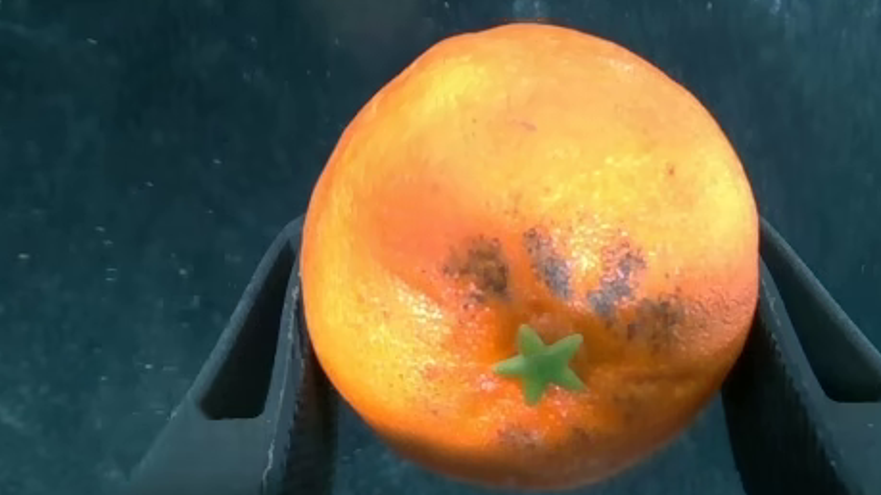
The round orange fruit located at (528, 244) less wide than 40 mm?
no
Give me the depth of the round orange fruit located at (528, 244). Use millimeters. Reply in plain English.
The round orange fruit located at (528, 244) appears at a camera distance of 74 mm.
